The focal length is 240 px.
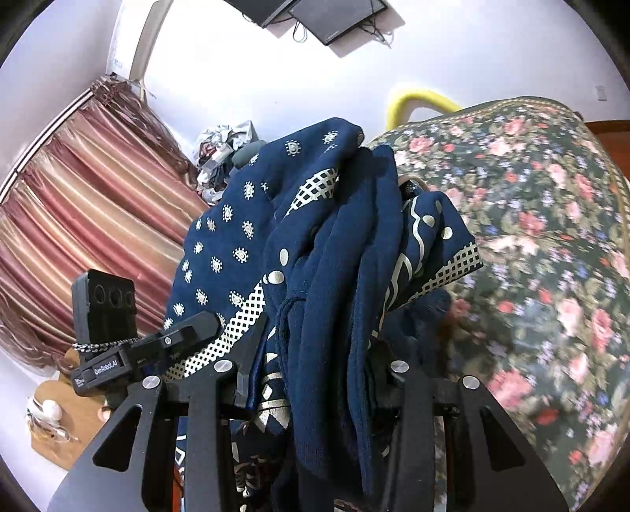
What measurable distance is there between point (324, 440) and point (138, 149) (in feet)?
7.204

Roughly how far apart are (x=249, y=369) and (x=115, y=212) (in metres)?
1.902

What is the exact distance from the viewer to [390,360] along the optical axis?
8.2cm

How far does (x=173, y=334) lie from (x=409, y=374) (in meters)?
0.149

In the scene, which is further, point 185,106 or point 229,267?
point 185,106

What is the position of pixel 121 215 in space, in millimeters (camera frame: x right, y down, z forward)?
(-1355, -328, 1368)

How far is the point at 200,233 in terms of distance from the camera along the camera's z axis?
0.168 meters

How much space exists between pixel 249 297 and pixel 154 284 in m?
1.711

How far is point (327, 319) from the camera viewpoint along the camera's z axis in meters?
0.083

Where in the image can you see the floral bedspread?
[551, 236]

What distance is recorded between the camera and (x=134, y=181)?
4.714ft

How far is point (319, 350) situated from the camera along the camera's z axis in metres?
0.079

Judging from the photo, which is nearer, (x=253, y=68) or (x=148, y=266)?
(x=253, y=68)

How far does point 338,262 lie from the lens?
93 millimetres

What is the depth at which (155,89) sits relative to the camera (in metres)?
1.355

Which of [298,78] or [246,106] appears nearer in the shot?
[298,78]

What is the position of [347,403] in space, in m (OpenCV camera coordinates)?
(0.014, 0.050, 0.074)

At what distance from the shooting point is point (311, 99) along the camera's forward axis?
1.212 metres
